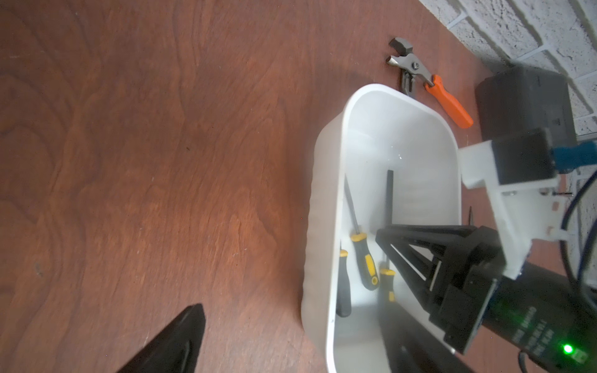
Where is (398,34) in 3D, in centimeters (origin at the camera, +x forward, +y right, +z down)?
(31.9, 15.7, -22.0)

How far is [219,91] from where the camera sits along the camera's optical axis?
193 millimetres

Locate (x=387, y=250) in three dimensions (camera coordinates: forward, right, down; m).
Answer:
(0.228, 0.101, 0.064)

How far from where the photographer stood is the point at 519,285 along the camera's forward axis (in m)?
0.147

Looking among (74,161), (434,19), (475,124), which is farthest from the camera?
(475,124)

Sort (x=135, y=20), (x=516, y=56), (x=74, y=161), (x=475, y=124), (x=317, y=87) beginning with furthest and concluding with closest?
(x=516, y=56), (x=475, y=124), (x=317, y=87), (x=135, y=20), (x=74, y=161)

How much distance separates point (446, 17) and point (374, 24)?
20.1cm

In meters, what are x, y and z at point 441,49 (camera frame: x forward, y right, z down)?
(0.372, 0.260, -0.232)

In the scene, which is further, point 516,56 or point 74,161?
point 516,56

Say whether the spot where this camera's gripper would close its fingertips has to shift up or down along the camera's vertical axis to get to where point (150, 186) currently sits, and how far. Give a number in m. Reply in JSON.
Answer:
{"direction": "up", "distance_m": 0.052}

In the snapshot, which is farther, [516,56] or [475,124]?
[516,56]

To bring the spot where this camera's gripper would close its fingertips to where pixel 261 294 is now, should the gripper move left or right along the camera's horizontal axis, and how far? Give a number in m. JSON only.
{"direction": "left", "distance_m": 0.032}

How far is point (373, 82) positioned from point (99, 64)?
287 mm

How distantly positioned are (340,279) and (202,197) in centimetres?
15.9

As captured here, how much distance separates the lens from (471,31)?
1.329 feet

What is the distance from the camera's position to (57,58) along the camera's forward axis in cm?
14.6

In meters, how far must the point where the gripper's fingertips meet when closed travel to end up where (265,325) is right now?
0.124

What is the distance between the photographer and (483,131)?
1.366 feet

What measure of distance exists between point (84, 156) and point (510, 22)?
65.9 centimetres

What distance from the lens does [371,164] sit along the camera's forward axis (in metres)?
0.264

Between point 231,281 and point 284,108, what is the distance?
166 millimetres

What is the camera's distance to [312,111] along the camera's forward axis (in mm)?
236

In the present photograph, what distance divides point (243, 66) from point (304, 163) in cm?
10.8

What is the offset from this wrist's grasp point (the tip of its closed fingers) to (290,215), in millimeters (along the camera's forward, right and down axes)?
(118, -6, -24)

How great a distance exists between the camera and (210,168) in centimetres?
18.5

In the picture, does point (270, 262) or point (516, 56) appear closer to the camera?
point (270, 262)

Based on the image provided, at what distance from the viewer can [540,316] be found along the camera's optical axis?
137mm
